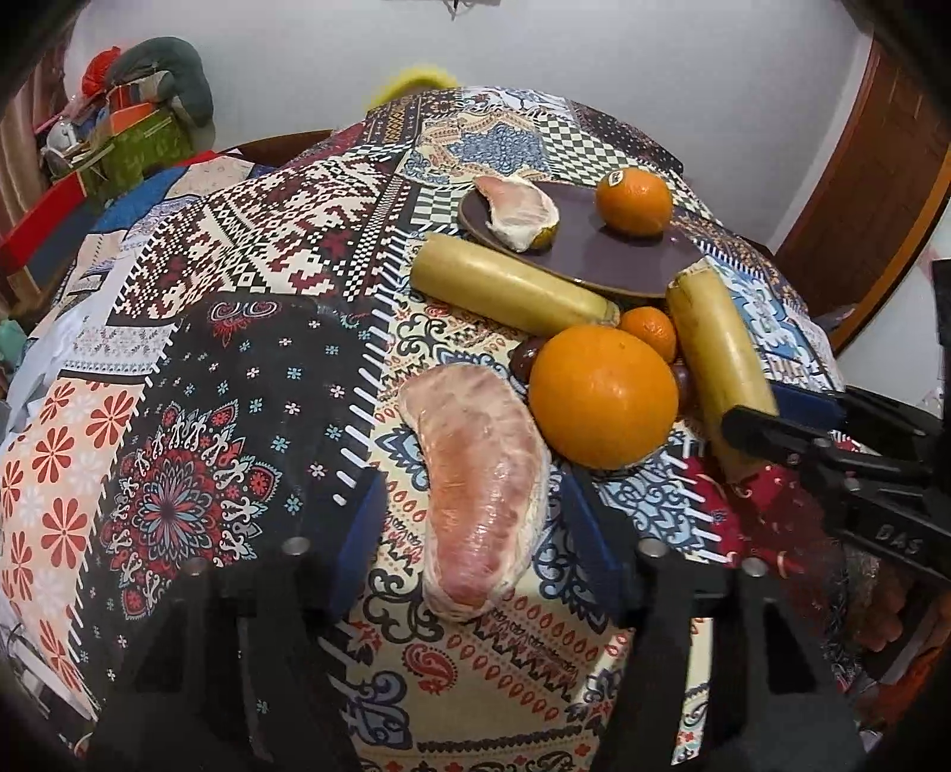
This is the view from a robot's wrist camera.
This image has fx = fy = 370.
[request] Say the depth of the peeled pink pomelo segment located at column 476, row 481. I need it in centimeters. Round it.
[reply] Around 11 centimeters.
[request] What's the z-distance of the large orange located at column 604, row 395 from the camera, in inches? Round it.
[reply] Maybe 5 inches.
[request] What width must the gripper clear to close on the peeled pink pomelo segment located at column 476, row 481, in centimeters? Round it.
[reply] Close to 4 centimeters.
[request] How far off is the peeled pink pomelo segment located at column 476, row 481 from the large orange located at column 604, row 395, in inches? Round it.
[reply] Somewhere around 2 inches.
